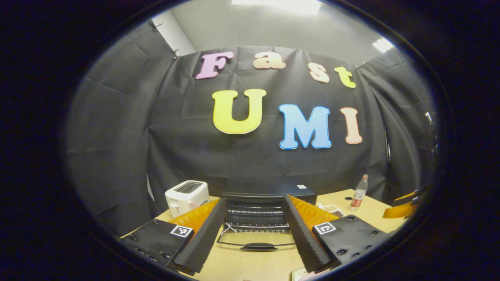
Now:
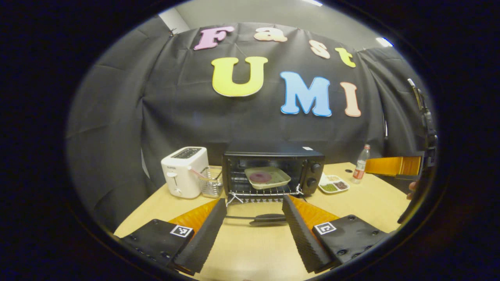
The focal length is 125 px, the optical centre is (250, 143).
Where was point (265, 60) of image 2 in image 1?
[264, 92]
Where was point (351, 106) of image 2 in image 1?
[352, 133]
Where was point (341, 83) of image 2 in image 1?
[341, 109]
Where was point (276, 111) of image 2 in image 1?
[275, 147]
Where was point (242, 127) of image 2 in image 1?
[242, 163]
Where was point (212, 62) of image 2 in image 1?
[213, 95]
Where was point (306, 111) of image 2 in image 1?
[305, 145]
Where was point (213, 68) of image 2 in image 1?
[213, 102]
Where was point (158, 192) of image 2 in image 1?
[162, 216]
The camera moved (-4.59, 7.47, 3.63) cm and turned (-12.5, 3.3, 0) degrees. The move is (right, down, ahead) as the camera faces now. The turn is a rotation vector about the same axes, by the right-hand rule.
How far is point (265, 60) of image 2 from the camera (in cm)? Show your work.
Match in image 1: (264, 92)
Lens distortion: too large to triangulate
Estimated depth ≈ 63.0 cm
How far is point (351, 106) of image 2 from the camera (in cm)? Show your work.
Match in image 1: (352, 133)
Lens distortion: too large to triangulate
Estimated depth ≈ 68.6 cm
